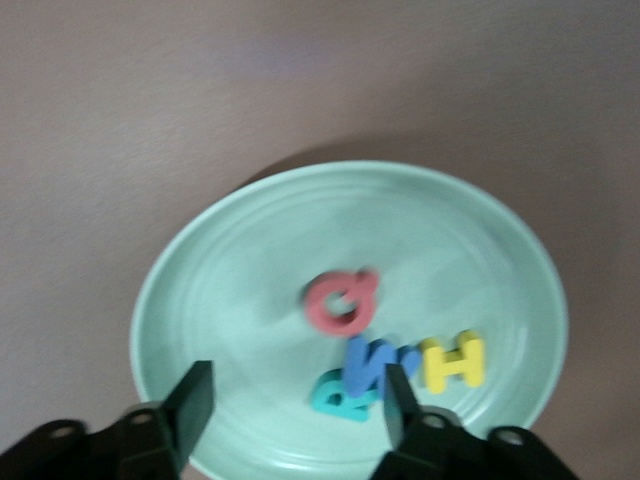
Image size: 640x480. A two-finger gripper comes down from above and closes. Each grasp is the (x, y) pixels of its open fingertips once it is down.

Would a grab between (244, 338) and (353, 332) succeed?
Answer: No

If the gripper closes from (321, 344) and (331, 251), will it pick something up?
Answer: Yes

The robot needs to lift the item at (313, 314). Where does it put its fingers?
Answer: [[283, 302], [396, 301]]

